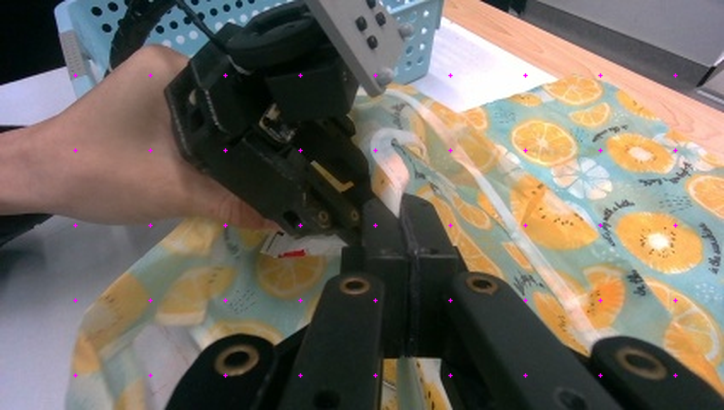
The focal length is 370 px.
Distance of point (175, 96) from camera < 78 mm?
Nope.
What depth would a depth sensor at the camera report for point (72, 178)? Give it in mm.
165
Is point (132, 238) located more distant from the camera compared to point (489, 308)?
Yep.
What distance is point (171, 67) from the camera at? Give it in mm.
157
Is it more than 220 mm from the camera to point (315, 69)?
Nope.
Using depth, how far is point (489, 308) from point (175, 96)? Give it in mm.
133
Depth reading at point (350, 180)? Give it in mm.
205
